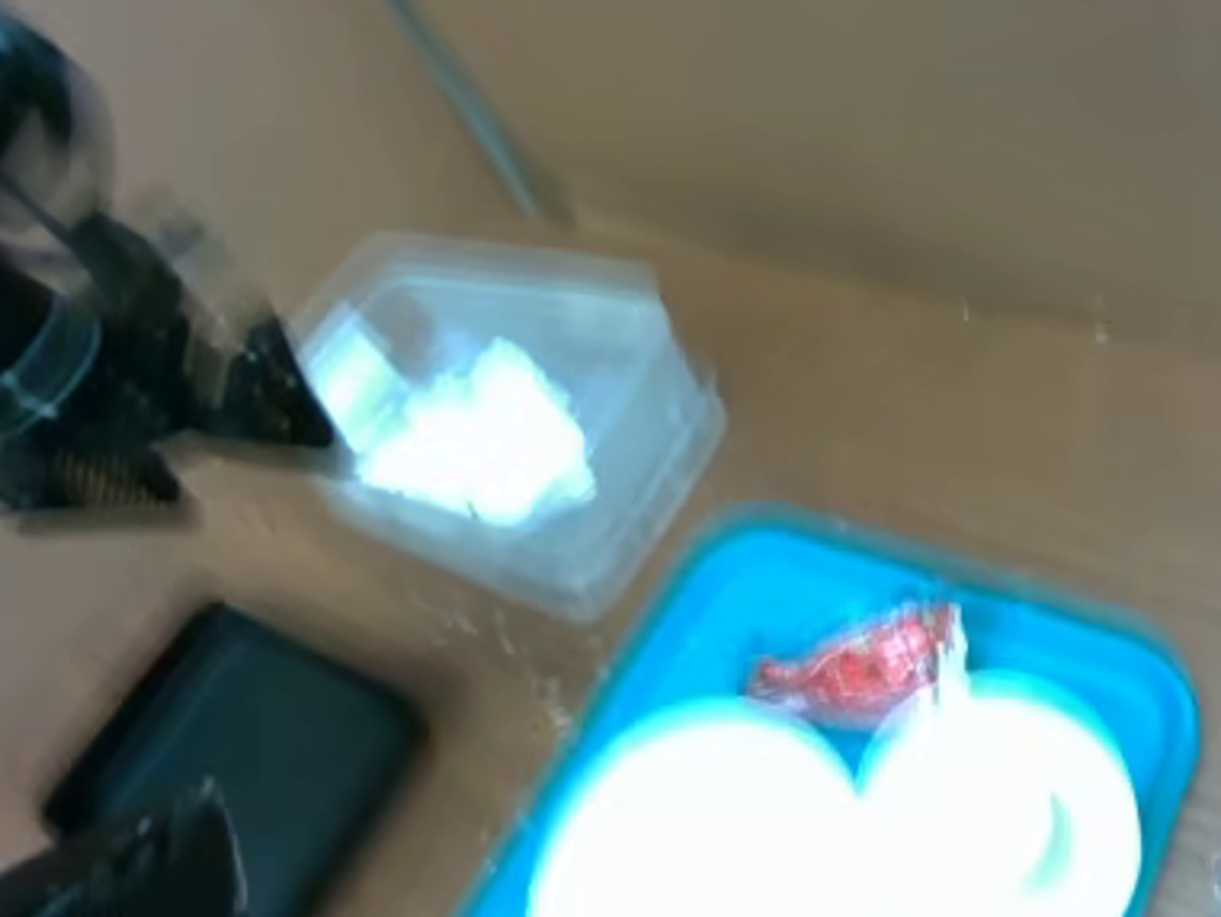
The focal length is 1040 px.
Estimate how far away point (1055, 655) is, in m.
0.523
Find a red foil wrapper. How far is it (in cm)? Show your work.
Location: (898, 652)
Endpoints: (846, 632), (880, 719)
Span in pixels = √((880 - 846)² + (719 - 632)²) = 93 px
Physical span ≈ 4.8 cm
Depth = focal length × physical span / span in pixels = 1040 × 4.8 / 93 = 53.7 cm
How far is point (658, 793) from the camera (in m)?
0.557
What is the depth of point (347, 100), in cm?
87.2
